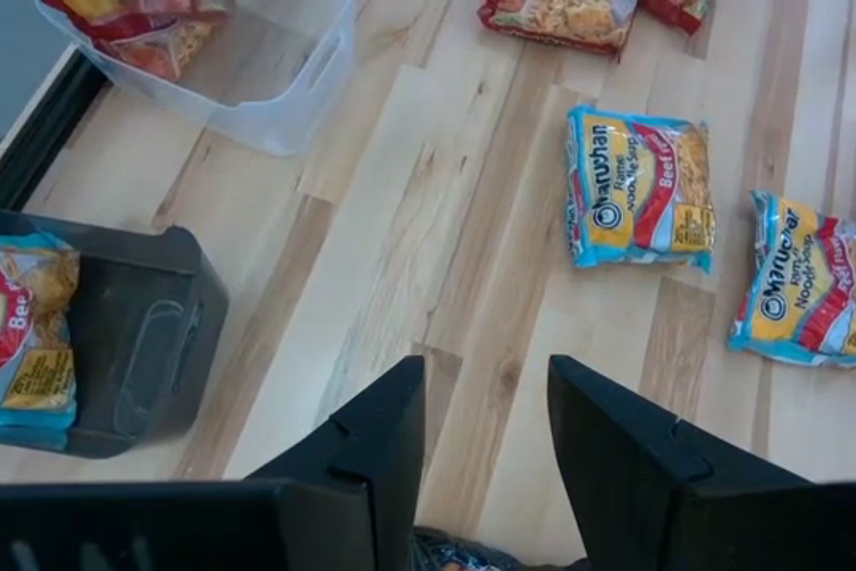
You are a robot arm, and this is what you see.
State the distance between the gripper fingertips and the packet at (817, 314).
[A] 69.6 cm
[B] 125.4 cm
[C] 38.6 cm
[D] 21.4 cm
C
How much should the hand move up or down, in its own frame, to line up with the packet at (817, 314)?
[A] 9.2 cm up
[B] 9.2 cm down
B
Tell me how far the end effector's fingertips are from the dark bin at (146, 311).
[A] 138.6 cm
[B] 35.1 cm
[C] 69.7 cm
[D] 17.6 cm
B
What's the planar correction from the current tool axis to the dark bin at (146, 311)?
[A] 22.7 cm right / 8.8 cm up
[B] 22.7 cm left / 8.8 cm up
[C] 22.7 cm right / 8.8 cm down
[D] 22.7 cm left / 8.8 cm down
D
